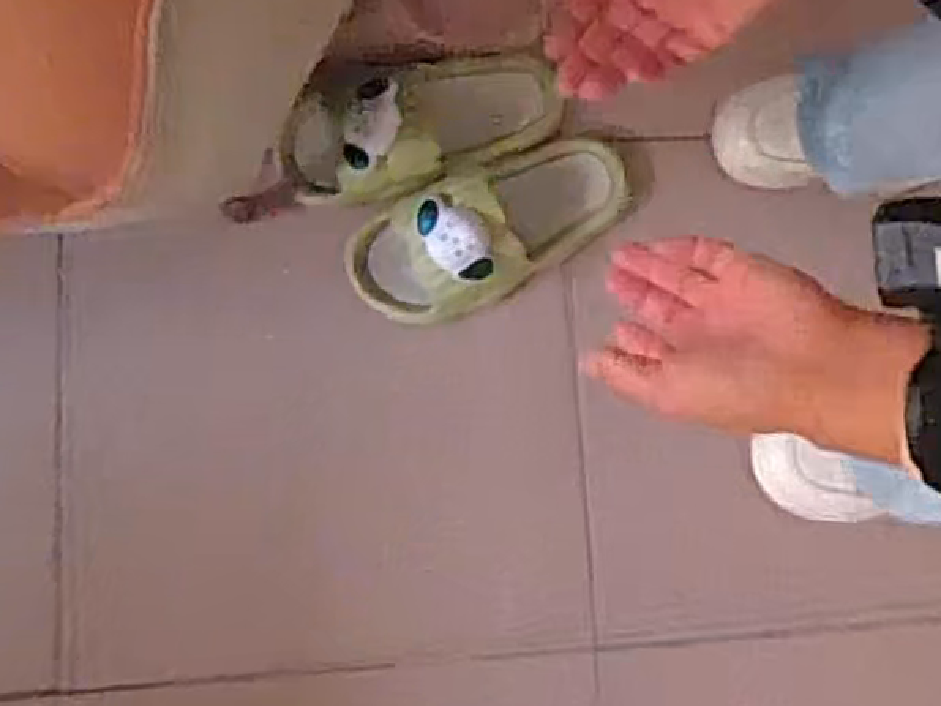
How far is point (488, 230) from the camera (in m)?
0.824
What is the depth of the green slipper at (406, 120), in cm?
86.4
